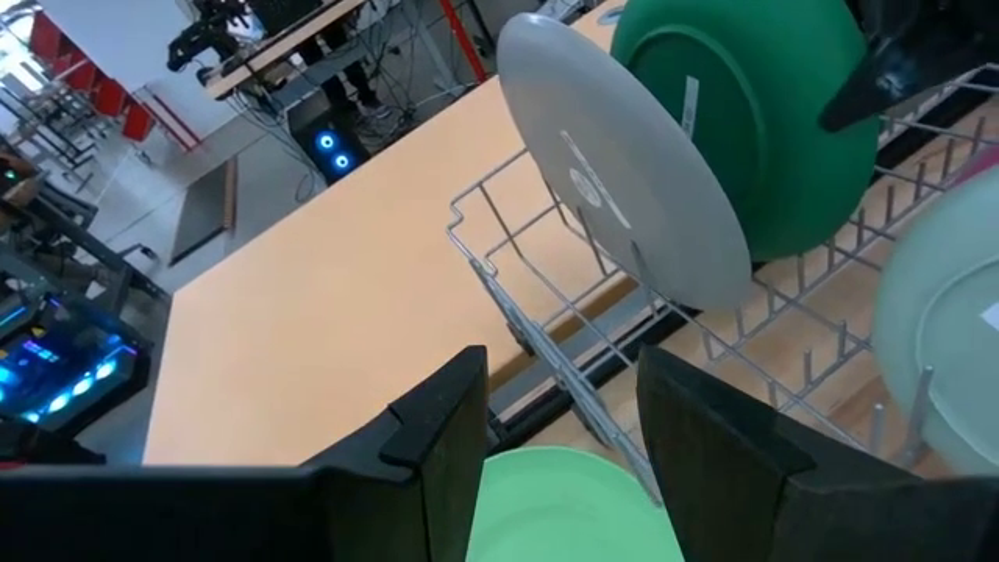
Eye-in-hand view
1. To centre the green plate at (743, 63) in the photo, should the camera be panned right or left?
Right
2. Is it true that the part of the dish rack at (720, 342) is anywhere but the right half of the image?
No
